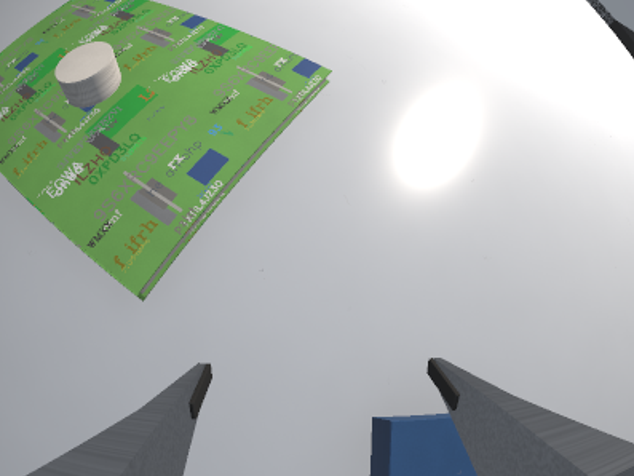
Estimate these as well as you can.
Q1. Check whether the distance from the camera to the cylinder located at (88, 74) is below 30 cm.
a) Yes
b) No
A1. a

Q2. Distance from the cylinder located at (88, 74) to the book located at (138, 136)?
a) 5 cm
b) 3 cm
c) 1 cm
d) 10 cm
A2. a

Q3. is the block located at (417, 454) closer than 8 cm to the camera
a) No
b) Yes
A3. a

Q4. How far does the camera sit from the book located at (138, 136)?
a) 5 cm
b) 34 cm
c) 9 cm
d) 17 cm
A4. d

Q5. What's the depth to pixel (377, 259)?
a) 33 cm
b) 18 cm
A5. b

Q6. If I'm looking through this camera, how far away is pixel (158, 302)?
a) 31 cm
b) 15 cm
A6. b

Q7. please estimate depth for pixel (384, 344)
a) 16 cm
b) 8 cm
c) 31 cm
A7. a

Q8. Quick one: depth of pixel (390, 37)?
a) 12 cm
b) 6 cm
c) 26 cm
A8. c

